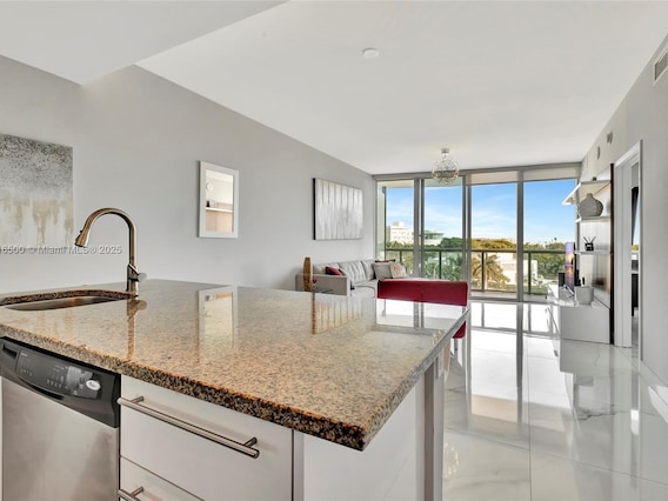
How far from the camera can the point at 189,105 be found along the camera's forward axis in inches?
143

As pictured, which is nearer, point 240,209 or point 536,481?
point 536,481

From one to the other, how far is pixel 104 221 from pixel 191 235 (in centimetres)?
80

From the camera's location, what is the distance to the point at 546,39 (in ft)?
8.57

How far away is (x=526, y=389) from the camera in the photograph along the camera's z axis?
2747 mm

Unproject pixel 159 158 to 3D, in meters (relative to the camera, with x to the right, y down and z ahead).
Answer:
(-1.54, -0.81, 3.36)

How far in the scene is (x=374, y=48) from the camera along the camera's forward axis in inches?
109

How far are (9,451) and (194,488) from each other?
0.88 metres

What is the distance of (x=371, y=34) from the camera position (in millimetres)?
2600

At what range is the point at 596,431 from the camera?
6.97ft

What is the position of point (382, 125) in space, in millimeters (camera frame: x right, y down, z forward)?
(606, -1542, 4595)

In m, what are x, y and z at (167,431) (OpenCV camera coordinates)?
(-0.33, 0.36, 0.77)

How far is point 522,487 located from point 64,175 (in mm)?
3339

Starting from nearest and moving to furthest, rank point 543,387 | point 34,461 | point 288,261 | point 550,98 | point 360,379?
point 360,379, point 34,461, point 543,387, point 550,98, point 288,261

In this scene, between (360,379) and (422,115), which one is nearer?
(360,379)

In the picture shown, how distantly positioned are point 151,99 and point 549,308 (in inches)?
209

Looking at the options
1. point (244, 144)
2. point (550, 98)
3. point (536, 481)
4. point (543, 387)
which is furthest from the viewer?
point (244, 144)

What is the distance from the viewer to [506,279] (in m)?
7.10

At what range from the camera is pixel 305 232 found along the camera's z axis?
18.1 ft

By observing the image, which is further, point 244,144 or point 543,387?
point 244,144

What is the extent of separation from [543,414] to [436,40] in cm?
264

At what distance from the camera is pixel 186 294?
1745mm

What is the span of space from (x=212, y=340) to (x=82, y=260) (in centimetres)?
246
